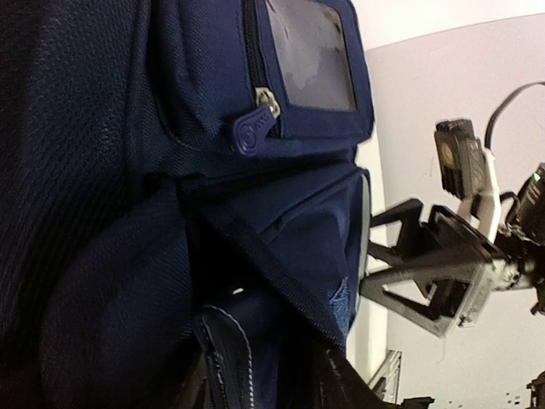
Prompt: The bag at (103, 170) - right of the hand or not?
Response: Nope

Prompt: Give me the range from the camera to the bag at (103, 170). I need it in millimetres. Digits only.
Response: 68

